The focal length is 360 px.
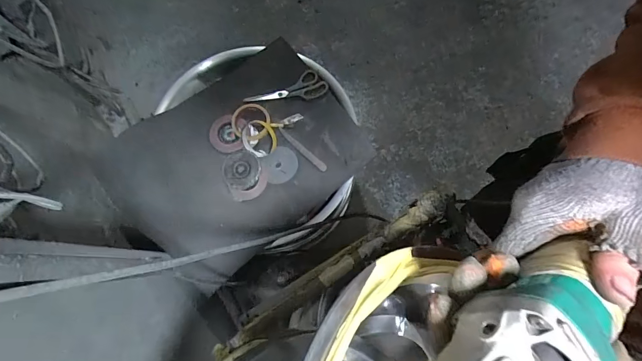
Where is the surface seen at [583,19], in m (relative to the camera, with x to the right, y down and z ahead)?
(0.856, -0.526, 1.161)

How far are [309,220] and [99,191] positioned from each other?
19.07 inches

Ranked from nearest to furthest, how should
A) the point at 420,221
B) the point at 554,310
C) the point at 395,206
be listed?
the point at 554,310 → the point at 420,221 → the point at 395,206

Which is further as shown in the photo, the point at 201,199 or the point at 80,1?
the point at 80,1

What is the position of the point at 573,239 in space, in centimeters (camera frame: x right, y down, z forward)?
(17.6, 4.1, 24.8)

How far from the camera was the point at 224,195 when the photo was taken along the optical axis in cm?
77.4

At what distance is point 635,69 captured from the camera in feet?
0.906

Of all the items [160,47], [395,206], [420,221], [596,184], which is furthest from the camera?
[160,47]

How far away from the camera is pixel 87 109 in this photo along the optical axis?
1.086 m

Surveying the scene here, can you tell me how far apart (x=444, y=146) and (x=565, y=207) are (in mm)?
995

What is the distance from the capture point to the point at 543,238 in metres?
0.255

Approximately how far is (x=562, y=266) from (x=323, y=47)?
4.183 feet

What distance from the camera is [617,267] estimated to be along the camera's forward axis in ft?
0.685

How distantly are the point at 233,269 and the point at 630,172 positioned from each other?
0.662 metres

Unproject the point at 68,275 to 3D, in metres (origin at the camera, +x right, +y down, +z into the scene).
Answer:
(-0.370, 0.139, 0.522)

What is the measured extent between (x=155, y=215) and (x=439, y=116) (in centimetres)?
93.3

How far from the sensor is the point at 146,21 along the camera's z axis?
1266 mm

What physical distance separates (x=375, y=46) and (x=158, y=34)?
0.775m

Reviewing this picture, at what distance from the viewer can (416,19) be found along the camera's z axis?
1.309 meters

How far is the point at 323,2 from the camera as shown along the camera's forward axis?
126.8cm

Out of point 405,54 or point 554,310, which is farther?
point 405,54

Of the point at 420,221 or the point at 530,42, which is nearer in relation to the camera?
the point at 420,221

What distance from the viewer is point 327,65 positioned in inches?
48.96
